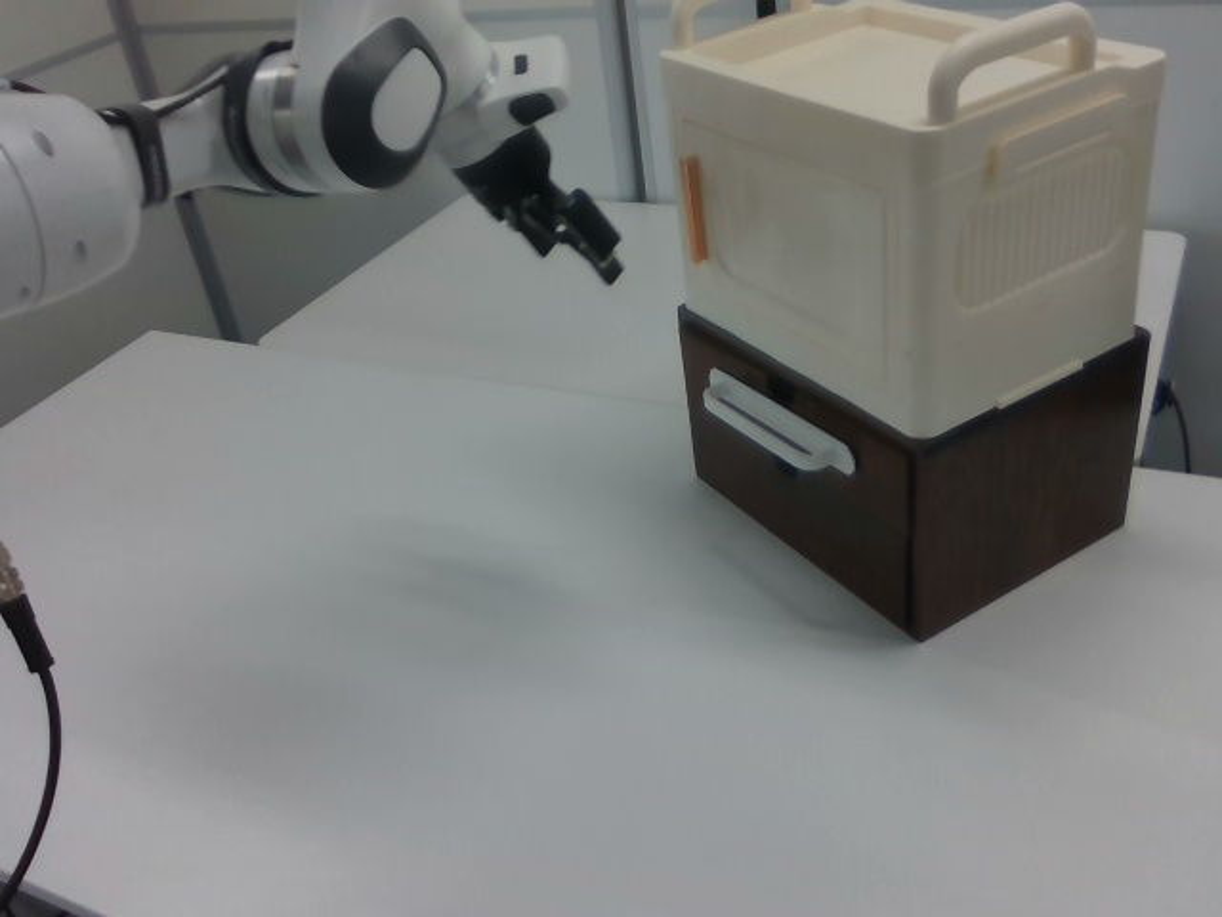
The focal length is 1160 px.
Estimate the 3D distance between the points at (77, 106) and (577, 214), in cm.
39.1
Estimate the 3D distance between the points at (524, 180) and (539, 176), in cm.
1.4
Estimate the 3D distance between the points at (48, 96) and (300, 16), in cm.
20.1
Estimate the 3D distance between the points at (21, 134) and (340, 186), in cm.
23.3
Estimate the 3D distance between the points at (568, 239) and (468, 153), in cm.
11.9
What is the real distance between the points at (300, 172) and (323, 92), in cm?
6.4
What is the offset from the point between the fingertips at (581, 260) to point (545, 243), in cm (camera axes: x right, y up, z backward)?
-3.3, 1.9, -2.3
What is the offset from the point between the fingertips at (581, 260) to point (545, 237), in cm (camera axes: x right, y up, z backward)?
-3.3, 2.4, -2.0
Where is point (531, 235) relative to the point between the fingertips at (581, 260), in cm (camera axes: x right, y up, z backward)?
-4.4, 2.4, -0.9
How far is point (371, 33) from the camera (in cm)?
75.5
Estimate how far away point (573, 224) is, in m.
0.908
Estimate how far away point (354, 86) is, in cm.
73.8
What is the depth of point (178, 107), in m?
0.775
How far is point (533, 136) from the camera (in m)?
0.897
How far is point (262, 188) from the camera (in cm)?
82.3
